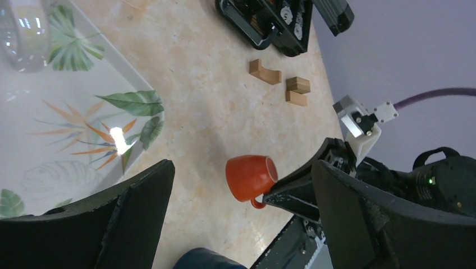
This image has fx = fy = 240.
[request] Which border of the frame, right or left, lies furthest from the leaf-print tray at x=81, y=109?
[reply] Right
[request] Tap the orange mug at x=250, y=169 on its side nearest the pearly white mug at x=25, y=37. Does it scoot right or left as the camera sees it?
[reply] Right
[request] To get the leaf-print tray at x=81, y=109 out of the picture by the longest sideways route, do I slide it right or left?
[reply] Right
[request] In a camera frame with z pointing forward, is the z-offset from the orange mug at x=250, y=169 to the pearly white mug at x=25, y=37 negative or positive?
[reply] Negative
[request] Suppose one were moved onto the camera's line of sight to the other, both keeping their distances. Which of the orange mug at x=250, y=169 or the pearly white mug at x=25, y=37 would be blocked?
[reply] The orange mug
